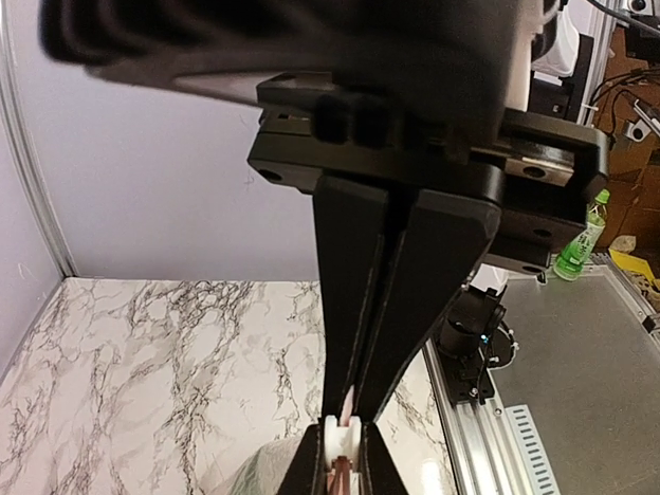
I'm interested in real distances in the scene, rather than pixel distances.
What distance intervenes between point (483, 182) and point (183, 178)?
57.4 centimetres

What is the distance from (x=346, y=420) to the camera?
0.295 feet

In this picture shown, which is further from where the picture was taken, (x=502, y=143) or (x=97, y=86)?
(x=97, y=86)

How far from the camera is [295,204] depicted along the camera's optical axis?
60.6 cm

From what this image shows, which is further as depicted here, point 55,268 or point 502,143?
point 55,268

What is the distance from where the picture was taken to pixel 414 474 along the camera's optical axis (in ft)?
1.176

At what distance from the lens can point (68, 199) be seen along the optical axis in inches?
22.27

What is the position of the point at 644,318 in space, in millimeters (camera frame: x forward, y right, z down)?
(544, 669, 150)

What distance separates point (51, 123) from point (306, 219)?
0.509 m

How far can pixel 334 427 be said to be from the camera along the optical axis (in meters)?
0.085

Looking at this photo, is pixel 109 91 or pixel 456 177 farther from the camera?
pixel 109 91

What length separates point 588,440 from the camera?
1.190 feet

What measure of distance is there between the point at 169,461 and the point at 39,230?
53.4 centimetres

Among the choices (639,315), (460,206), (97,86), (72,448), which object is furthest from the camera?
(639,315)

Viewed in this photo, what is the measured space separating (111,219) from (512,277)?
799 mm

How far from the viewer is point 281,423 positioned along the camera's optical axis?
0.417 metres

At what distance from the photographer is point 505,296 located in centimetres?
61.3

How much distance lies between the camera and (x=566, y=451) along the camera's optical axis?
1.171 feet

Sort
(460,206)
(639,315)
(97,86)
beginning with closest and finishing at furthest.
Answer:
(460,206) < (97,86) < (639,315)

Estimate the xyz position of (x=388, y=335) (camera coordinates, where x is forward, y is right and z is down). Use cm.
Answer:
(8.6, 1.5, 2.2)

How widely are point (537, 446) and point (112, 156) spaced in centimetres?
79.5

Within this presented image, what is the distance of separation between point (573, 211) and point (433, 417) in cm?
41.9

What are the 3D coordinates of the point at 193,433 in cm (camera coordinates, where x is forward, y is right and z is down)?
(39.4, -17.7, 23.7)
